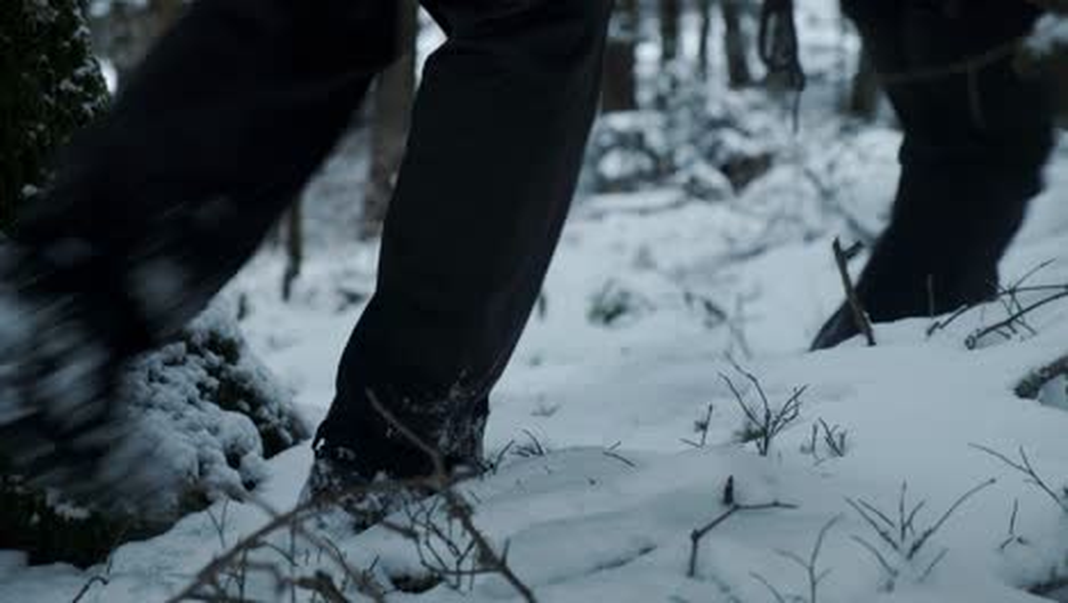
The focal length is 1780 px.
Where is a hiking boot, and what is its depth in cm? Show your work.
Location: (386, 467)
Opposite edges: (302, 492), (482, 435)
Size in the image = √((482 - 302)² + (492 - 435)²) = 189 px
True size ≈ 23.0 cm
Depth = focal length · true size / size in the image = 1780 · 23.0 / 189 = 216.6 cm
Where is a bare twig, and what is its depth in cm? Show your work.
Location: (907, 528)
Opposite edges: (861, 544), (996, 480)
Size in the image = √((996 - 861)² + (544 - 480)²) = 149 px
True size ≈ 16.0 cm
Depth = focal length · true size / size in the image = 1780 · 16.0 / 149 = 191.1 cm
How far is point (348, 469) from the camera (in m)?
2.162
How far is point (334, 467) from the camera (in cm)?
217.0
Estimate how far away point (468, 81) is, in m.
2.081
